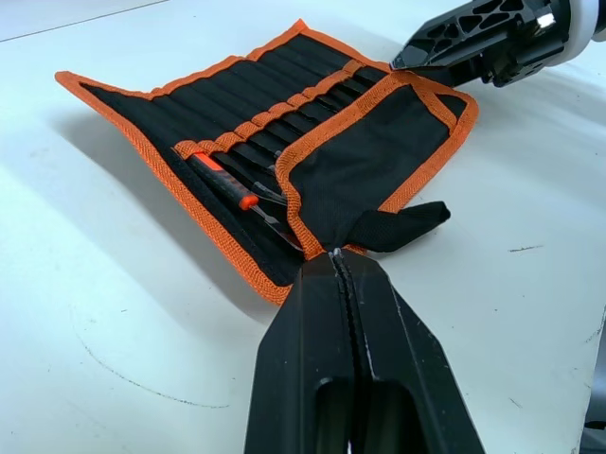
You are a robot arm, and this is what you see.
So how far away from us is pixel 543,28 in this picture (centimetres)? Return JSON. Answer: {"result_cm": 21.9}
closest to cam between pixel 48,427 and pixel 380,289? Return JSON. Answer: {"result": "pixel 380,289"}
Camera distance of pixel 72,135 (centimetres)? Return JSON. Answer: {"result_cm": 19.3}
